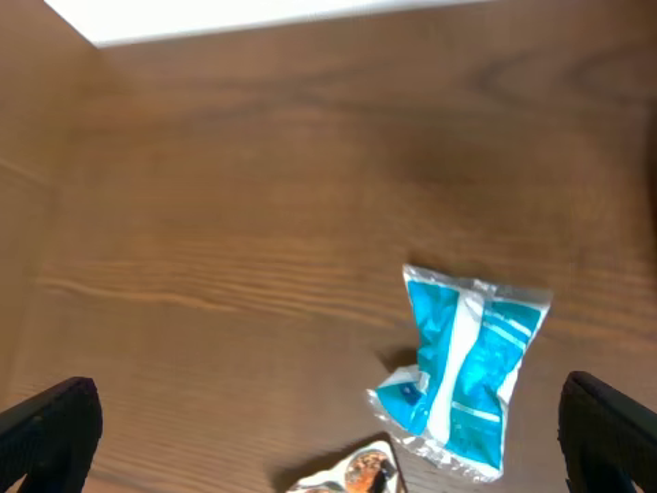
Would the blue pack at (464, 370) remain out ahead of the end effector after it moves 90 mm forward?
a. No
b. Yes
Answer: b
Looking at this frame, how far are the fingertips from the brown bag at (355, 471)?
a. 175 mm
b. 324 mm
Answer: b
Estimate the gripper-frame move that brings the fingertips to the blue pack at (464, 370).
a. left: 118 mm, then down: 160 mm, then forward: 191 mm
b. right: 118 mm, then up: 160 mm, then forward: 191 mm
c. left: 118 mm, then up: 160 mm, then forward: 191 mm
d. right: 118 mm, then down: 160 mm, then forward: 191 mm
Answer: d
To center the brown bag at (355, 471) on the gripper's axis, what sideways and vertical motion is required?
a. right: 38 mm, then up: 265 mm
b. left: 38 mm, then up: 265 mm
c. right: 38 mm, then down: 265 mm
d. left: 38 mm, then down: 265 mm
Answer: c
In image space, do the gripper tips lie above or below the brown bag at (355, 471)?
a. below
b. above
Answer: b
